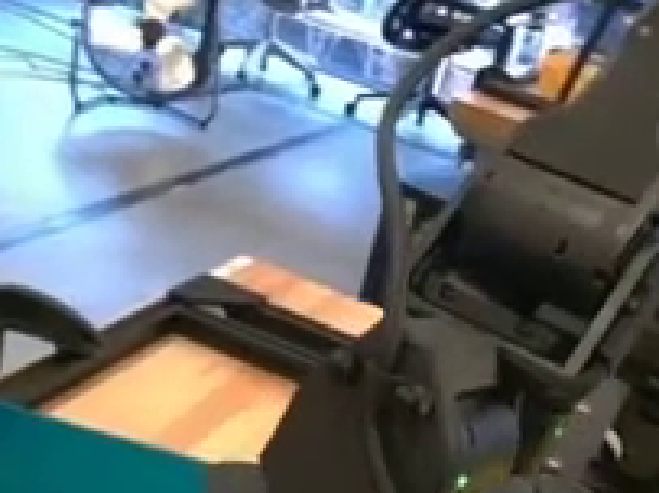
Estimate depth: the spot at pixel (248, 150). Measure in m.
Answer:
4.637 meters
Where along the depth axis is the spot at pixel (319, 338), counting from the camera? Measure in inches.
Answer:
33.3 inches
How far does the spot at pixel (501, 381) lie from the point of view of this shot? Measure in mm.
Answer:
356 millimeters
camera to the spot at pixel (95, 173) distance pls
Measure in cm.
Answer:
394.3 centimeters
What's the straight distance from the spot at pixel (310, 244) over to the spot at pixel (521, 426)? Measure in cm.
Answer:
335.9 centimeters
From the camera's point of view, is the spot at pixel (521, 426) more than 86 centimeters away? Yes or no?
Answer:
no
